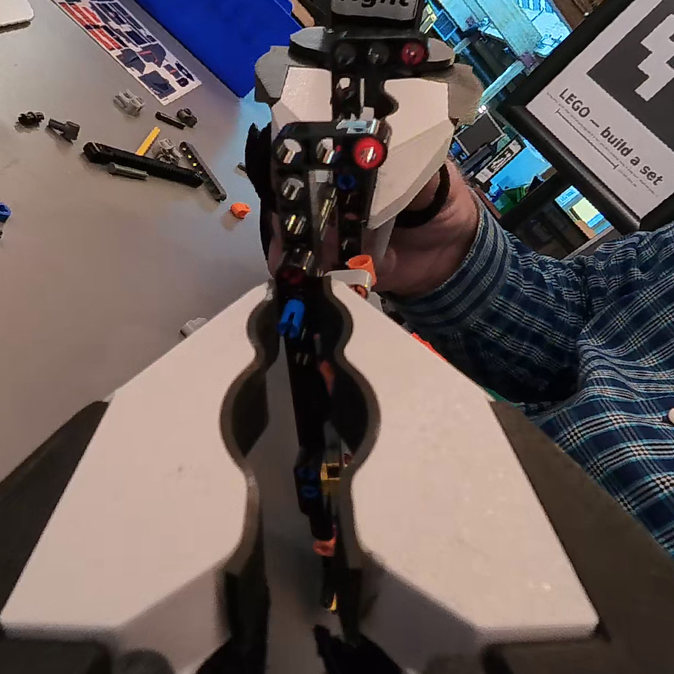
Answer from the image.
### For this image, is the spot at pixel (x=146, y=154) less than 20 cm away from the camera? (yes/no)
no

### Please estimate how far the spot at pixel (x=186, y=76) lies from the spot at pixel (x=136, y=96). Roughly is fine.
19 cm

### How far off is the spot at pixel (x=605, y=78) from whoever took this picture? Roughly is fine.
71 cm

